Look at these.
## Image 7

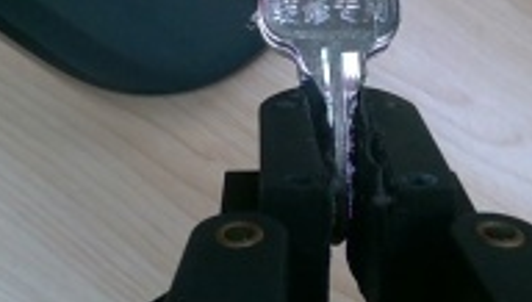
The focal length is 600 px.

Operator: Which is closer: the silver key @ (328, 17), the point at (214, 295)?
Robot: point at (214, 295)
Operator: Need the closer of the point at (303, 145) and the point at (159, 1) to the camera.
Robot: point at (303, 145)
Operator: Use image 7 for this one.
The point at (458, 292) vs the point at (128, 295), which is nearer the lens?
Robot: point at (458, 292)
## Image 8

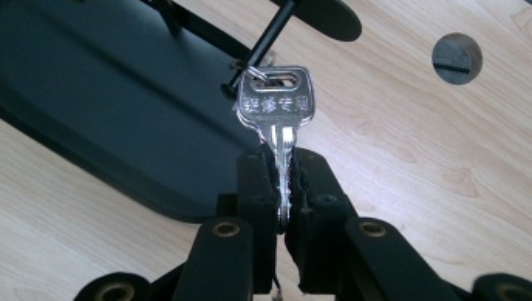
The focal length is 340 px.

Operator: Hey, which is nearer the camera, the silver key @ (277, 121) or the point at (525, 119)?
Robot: silver key @ (277, 121)
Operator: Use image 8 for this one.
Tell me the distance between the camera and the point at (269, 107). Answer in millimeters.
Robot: 99
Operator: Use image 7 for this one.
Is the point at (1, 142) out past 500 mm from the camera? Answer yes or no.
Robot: No.
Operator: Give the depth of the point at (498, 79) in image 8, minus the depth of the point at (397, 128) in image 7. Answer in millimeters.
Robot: 236
